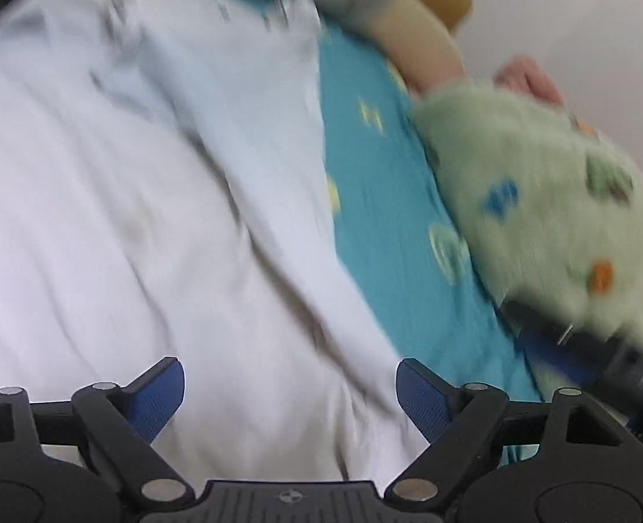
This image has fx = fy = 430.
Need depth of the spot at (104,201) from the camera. Roughly 0.274 m.
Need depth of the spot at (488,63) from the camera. Roughly 1.171 m.
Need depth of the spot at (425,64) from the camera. Roughly 0.690 m.
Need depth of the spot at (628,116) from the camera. Roughly 0.851 m.
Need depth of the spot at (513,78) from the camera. Roughly 0.834 m.
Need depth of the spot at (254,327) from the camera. Roughly 0.277 m.
